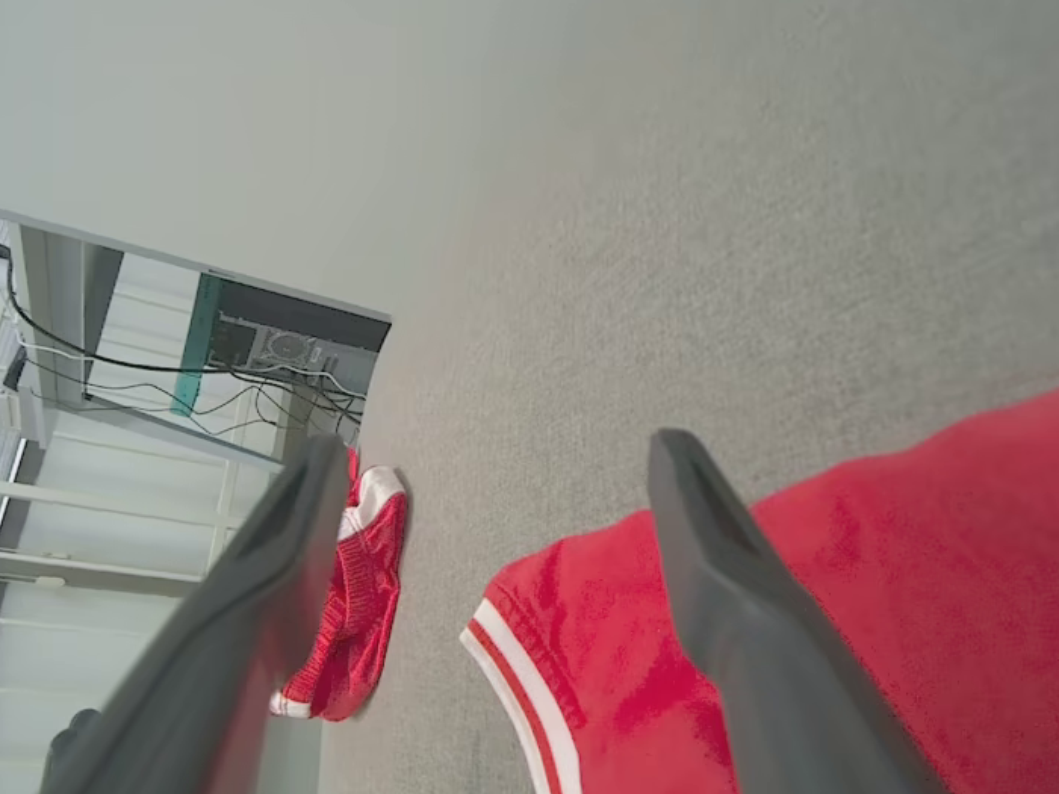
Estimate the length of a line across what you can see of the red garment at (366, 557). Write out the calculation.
Actual size ≈ 15.3 cm
Edges: (317, 715), (394, 470)
Size in pixels = √((394 - 317)² + (715 - 470)²) = 257 px
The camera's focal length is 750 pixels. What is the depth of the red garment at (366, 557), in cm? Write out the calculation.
Depth = focal length · actual size / size in pixels = 750 · 15.3 / 257 = 44.6 cm
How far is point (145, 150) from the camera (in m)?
0.83
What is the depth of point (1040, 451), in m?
0.11
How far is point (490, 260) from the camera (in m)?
0.42
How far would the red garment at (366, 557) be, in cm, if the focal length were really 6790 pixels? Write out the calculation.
Depth = focal length · actual size / size in pixels = 6790 · 15.3 / 257 = 404.2 cm
